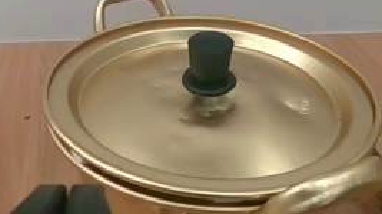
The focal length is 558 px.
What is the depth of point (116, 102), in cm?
28.2
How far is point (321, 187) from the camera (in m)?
0.198
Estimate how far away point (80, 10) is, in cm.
48.3
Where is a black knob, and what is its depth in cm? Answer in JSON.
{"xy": [206, 60], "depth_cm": 27.1}
